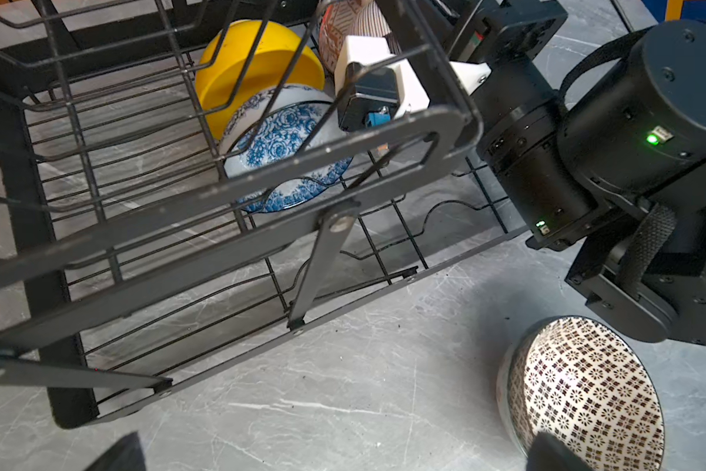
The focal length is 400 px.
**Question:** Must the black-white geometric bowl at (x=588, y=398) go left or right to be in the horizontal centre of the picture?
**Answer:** Left.

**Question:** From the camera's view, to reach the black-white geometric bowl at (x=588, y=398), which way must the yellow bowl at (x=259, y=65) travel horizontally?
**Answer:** Right.

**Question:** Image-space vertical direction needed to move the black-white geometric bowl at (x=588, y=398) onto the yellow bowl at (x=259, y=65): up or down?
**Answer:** Up.

